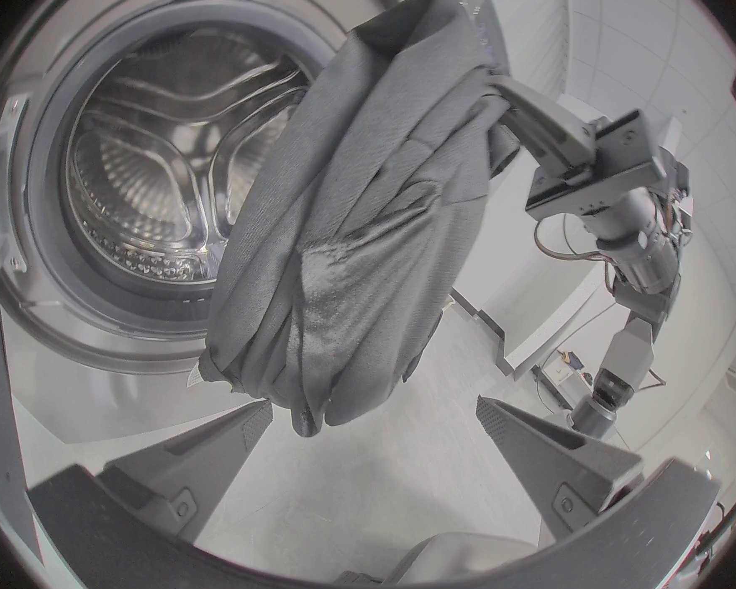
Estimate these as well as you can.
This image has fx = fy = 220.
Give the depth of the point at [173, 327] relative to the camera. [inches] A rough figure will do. 8 in
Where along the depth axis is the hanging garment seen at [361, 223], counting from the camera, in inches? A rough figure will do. 4 in
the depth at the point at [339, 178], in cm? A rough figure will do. 9 cm
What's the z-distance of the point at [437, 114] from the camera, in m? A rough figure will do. 0.08 m
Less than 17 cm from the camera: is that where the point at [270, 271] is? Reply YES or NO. YES
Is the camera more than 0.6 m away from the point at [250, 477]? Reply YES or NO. NO
